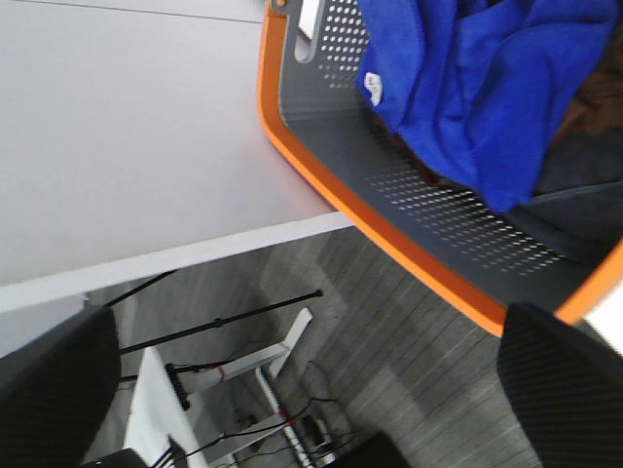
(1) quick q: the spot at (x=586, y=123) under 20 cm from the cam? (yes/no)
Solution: No
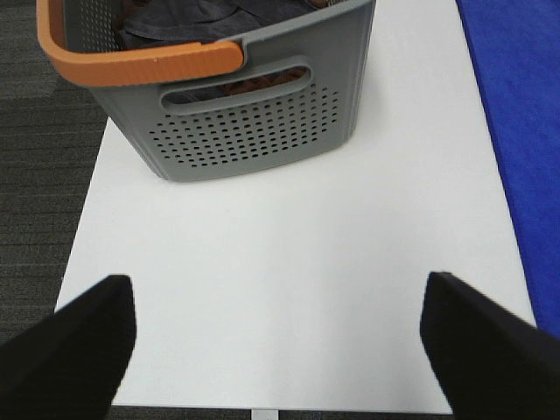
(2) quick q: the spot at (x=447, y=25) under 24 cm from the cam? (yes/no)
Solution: No
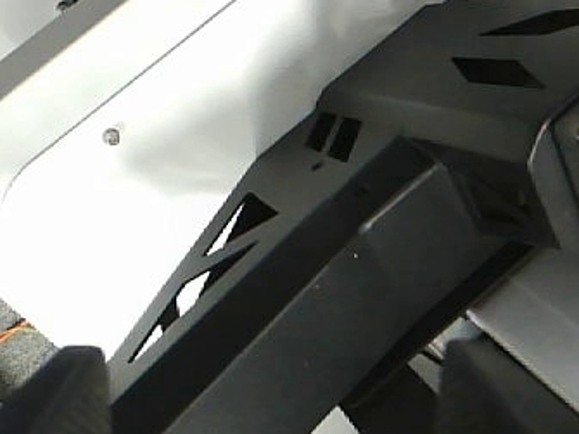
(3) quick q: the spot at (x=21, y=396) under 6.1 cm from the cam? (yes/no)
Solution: No
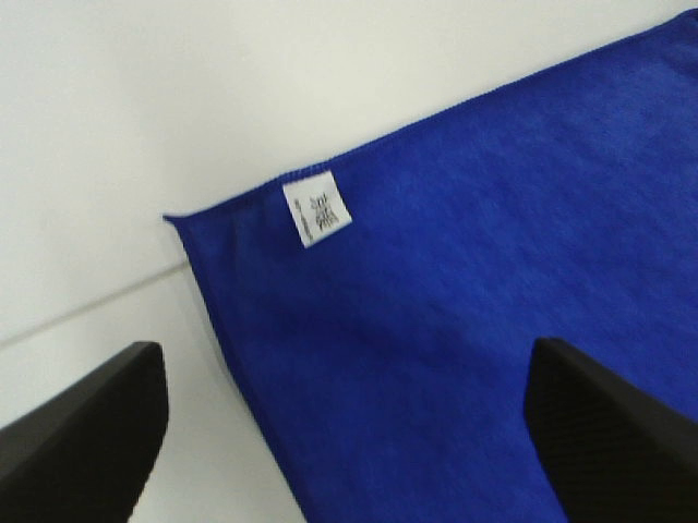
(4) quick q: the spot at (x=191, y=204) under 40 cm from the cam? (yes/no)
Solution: Yes
